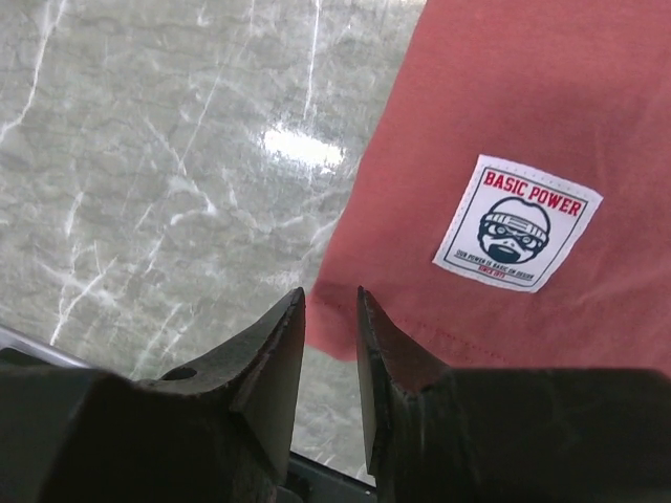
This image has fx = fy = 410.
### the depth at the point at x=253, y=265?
176 millimeters.

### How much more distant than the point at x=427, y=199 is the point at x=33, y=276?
68 millimeters.

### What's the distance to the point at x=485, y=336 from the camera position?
161 millimeters.

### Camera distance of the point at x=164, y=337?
207 millimeters.

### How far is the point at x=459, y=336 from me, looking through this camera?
163 millimeters.

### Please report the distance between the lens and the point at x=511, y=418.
31 millimeters.

